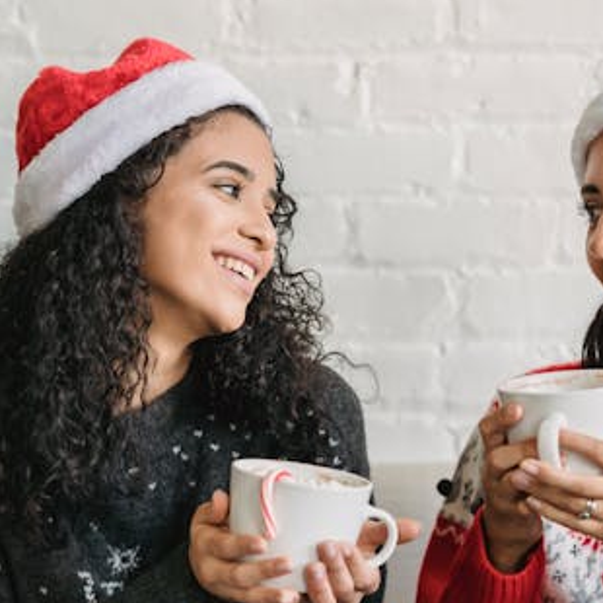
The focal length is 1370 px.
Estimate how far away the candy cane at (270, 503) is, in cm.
109.2
